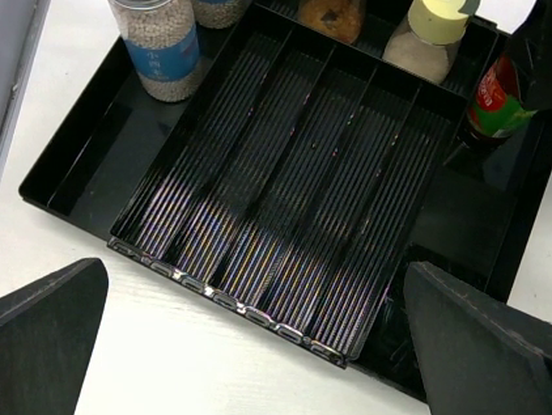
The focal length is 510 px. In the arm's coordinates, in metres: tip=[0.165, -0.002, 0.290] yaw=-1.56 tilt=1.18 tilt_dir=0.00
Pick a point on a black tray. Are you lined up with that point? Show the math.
Black tray: pixel (296, 185)
Going straight down, the gripper lands at: (259, 328)
Offset right in the picture ≈ 0.030 m
Offset up in the picture ≈ 0.125 m
Picture right, in the arm's axes = (cos(yaw), sin(yaw)) = (cos(-1.56), sin(-1.56)) = (0.011, -1.000)
Picture up, in the arm's axes = (-sin(yaw), cos(yaw)) = (1.000, 0.011)
Move = offset right × picture right + offset up × picture up = 0.030 × (0.011, -1.000) + 0.125 × (1.000, 0.011) = (0.125, -0.029) m
New position = tip + move = (0.165, -0.002) + (0.125, -0.029) = (0.290, -0.031) m
Distance to move = √(0.125² + (-0.029)²) = 0.128 m
Lined up (within 0.02 m)? 0.128 ≥ 0.02, so no
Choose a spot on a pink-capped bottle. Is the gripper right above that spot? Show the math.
Pink-capped bottle: pixel (334, 0)
Going straight down, the gripper lands at: (259, 328)
Offset right in the picture ≈ 0.061 m
Offset up in the picture ≈ 0.269 m
Picture right, in the arm's axes = (cos(yaw), sin(yaw)) = (cos(-1.56), sin(-1.56)) = (0.011, -1.000)
Picture up, in the arm's axes = (-sin(yaw), cos(yaw)) = (1.000, 0.011)
Move = offset right × picture right + offset up × picture up = 0.061 × (0.011, -1.000) + 0.269 × (1.000, 0.011) = (0.270, -0.058) m
New position = tip + move = (0.165, -0.002) + (0.270, -0.058) = (0.435, -0.060) m
Distance to move = √(0.270² + (-0.058)²) = 0.276 m
Lined up (within 0.02 m)? 0.276 ≥ 0.02, so no
